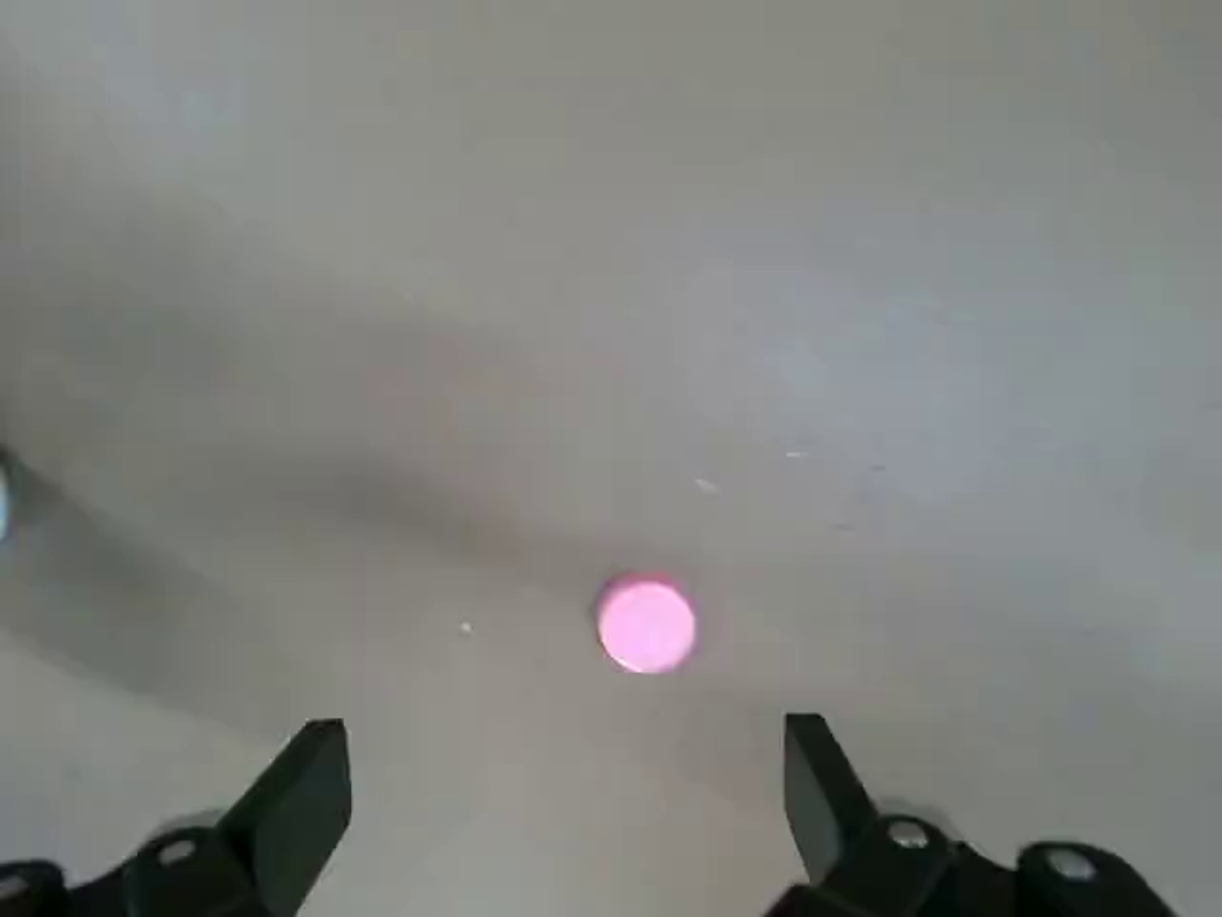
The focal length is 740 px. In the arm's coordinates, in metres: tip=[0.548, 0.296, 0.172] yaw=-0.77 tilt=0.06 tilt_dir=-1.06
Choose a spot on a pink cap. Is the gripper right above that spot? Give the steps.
Pink cap: at (646, 619)
Spot straight below the gripper: (574, 540)
Offset right in the image ≈ 0.029 m
Offset up in the image ≈ -0.032 m
Image right, in the arm's axes = (cos(yaw), sin(yaw)) = (cos(-0.77), sin(-0.77)) = (0.718, -0.696)
Image up, in the arm's axes = (-sin(yaw), cos(yaw)) = (0.696, 0.718)
Move = offset right · image right + offset up · image up = 0.029 · (0.718, -0.696) + (-0.032) · (0.696, 0.718) = (-0.001, -0.043) m
Target = tip + move = (0.548, 0.296) + (-0.001, -0.043) = (0.547, 0.253) m
Length of the move = √((-0.001)² + (-0.043)²) = 0.043 m
Lined up (within 0.02 m)? 0.043 ≥ 0.02, so no
